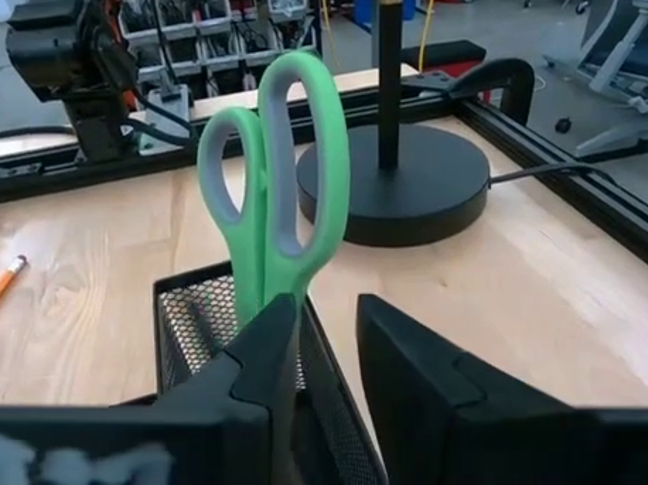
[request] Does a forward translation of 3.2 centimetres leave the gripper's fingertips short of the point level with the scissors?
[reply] yes
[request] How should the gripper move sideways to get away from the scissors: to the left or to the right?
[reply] right
